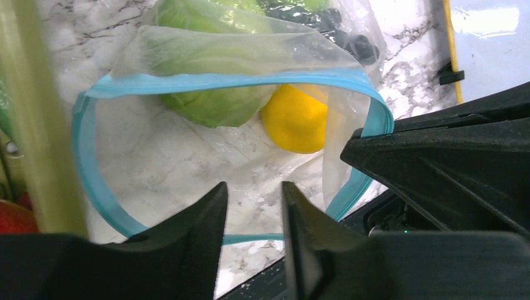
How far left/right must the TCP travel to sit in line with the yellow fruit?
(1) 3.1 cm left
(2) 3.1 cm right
2
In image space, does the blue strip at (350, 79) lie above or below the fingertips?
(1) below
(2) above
2
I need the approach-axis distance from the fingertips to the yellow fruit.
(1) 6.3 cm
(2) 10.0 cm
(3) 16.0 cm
2
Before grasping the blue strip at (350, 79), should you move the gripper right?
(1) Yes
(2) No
1
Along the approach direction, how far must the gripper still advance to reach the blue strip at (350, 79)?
1.6 cm
